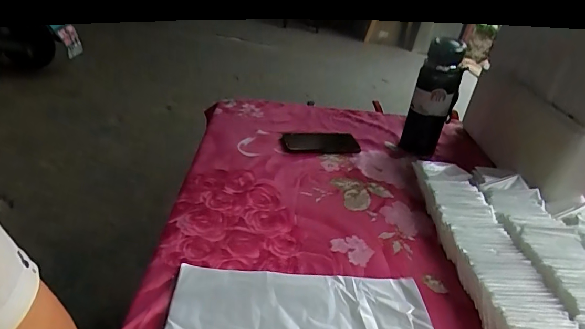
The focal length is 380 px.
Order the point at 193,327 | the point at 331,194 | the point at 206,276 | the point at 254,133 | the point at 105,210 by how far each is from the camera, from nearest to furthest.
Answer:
the point at 193,327 < the point at 206,276 < the point at 331,194 < the point at 254,133 < the point at 105,210

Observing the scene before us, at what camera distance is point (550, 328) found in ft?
1.378

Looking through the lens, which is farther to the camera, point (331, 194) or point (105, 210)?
point (105, 210)

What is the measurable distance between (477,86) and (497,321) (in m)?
0.614

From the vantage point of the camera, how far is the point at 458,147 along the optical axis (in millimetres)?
875

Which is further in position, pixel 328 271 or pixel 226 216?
pixel 226 216

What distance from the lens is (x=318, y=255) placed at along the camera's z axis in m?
0.536

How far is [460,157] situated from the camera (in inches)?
33.94

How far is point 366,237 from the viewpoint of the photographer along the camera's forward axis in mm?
580

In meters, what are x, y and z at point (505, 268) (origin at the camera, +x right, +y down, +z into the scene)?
(0.280, 0.136, 0.497)

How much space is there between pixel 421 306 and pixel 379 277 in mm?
67

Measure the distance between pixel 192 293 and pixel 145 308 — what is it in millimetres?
54

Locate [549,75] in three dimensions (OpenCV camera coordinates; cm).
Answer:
(44.1, -15.2, 64.9)

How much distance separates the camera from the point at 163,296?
45.0 centimetres

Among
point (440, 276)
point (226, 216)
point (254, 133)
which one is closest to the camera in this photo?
point (440, 276)

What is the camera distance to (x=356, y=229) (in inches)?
23.23

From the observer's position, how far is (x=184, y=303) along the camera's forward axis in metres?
0.439

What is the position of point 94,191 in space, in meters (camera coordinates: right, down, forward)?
(-0.805, 0.110, 1.541)

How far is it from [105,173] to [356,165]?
120.6cm

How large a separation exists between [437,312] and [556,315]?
12.9 cm

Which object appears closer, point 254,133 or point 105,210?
point 254,133

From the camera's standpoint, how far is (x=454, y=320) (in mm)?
467

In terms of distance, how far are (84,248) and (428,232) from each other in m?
1.278
